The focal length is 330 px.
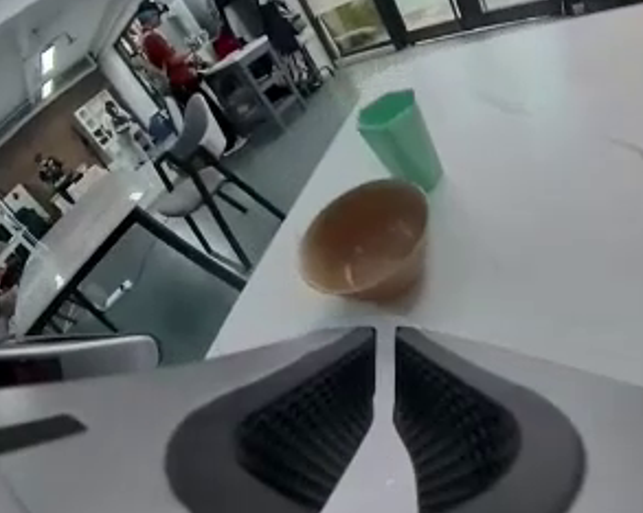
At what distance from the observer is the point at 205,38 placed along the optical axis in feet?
10.88

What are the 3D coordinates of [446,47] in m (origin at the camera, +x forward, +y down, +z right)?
(2.298, -1.768, 1.035)

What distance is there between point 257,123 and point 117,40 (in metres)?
4.12

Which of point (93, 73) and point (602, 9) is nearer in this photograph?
point (602, 9)

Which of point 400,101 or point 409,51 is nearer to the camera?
point 400,101

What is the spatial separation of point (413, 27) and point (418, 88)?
9.479 ft

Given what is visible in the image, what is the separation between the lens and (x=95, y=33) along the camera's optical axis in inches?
186.74

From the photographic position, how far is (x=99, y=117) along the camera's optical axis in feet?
18.30

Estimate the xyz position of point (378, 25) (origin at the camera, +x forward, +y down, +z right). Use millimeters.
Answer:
(2749, -2301, 504)

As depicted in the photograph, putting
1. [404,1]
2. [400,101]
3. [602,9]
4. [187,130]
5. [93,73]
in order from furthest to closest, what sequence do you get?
[93,73], [404,1], [187,130], [602,9], [400,101]

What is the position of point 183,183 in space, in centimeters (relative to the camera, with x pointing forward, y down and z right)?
(186.9, -39.1, -80.6)

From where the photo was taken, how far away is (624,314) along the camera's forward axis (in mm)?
158

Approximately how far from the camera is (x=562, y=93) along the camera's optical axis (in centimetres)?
28.5

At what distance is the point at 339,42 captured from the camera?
320.6cm

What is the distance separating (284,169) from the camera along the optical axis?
2349 mm

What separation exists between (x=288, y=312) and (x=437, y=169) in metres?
0.20

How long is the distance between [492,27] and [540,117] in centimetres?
278.5

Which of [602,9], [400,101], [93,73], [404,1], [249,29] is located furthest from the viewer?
[93,73]

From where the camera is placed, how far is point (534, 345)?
0.19 m

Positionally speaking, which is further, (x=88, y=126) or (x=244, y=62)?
(x=88, y=126)

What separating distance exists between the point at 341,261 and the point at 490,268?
0.423 feet

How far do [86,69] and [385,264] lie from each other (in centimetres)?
758.3

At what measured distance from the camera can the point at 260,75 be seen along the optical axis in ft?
9.55
